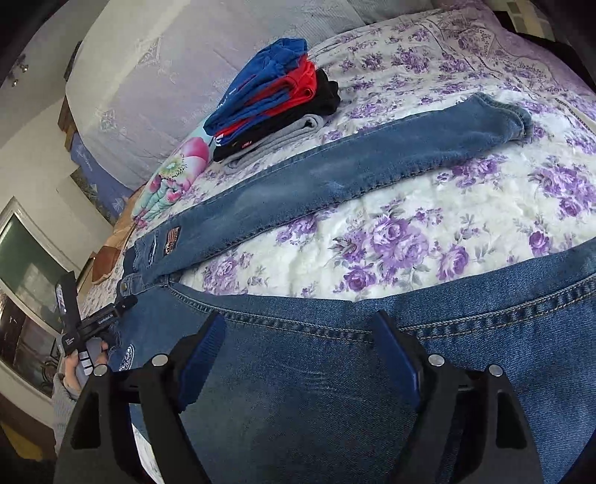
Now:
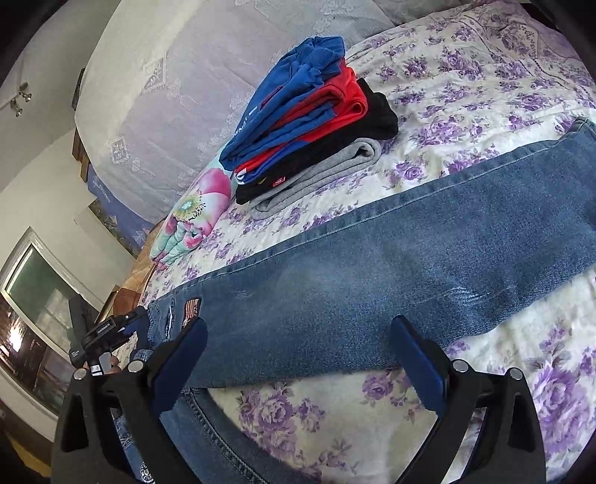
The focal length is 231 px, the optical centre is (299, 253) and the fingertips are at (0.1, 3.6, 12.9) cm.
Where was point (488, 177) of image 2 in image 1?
[377, 133]
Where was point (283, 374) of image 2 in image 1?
[233, 244]
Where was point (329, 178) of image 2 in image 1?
[283, 142]
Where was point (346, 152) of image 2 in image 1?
[297, 124]
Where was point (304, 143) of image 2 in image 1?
[267, 117]
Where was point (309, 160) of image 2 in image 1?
[269, 129]
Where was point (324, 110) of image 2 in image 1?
[282, 94]
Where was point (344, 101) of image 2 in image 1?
[297, 88]
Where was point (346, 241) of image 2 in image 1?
[281, 174]
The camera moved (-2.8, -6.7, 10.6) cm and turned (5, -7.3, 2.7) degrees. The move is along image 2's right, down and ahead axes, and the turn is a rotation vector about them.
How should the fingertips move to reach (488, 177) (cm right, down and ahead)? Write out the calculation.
Same point in image 1: (377, 133)
Lens distortion: too large to triangulate
Estimated depth: about 12.3 cm
Right of the camera: about 14.3 cm
Down from the camera: about -5.8 cm
Offset = (right, down, depth) - fingertips = (14.3, -5.8, 12.3) - (0.1, 3.6, 12.9) = (14.2, -9.4, -0.6) cm
Between the fingers? no
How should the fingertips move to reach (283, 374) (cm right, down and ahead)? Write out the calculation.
Same point in image 1: (233, 244)
Lens distortion: too large to triangulate
Estimated depth: about 13.8 cm
Right of the camera: about -1.1 cm
Down from the camera: about 8.0 cm
Offset = (right, down, depth) - fingertips = (-1.1, 8.0, 13.8) - (0.1, 3.6, 12.9) = (-1.2, 4.4, 0.9) cm
Between the fingers? no
